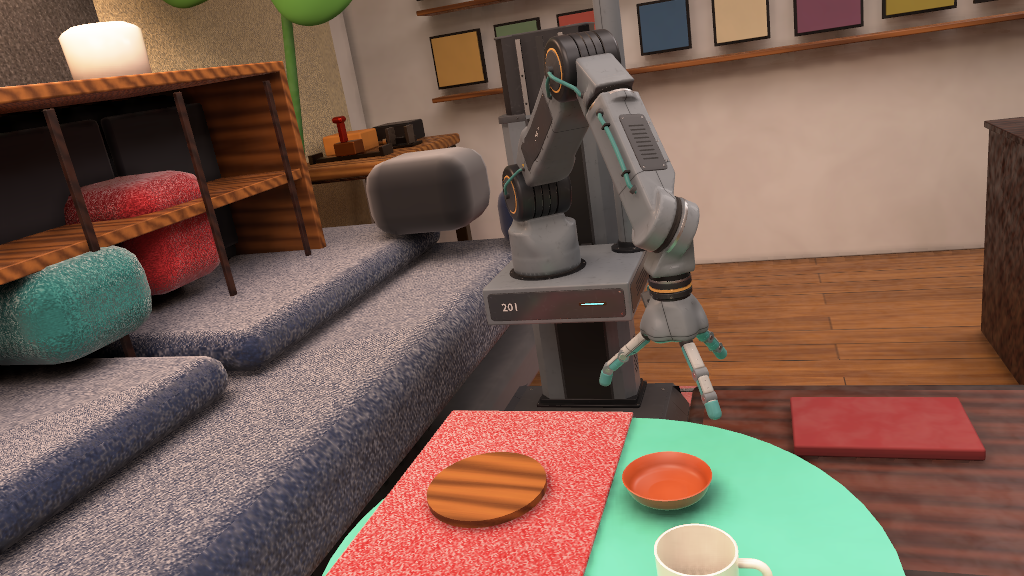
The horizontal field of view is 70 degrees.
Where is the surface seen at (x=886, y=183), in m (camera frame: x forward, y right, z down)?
(3.246, 1.650, -0.460)

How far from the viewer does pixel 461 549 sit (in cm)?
103.4

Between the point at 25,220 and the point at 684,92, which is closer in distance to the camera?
the point at 25,220

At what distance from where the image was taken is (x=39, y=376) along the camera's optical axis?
156.4 cm

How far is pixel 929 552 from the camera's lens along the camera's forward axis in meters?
0.984

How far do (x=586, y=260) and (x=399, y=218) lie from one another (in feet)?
2.869

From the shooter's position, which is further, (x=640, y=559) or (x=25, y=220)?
(x=25, y=220)

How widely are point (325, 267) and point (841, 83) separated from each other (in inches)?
93.23

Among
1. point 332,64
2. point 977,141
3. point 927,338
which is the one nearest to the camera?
point 927,338

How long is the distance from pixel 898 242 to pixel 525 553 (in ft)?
9.621

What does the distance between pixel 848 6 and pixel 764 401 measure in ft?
7.364

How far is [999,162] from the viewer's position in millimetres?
2175

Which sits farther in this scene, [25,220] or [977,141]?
[977,141]

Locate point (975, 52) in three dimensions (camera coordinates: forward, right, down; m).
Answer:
(2.987, 1.879, -0.955)

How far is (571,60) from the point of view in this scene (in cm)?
109.7

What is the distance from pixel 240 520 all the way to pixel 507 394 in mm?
1125

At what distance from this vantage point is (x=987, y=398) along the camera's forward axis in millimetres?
1324

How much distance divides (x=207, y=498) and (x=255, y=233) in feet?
4.563

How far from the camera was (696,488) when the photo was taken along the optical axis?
1.081 m

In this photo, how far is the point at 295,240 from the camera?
2.376 meters

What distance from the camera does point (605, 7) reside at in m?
1.448

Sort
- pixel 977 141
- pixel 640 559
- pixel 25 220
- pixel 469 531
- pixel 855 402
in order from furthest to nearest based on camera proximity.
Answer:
1. pixel 977 141
2. pixel 25 220
3. pixel 855 402
4. pixel 469 531
5. pixel 640 559

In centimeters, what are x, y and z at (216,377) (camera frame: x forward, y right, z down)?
(150.8, -60.5, 18.3)
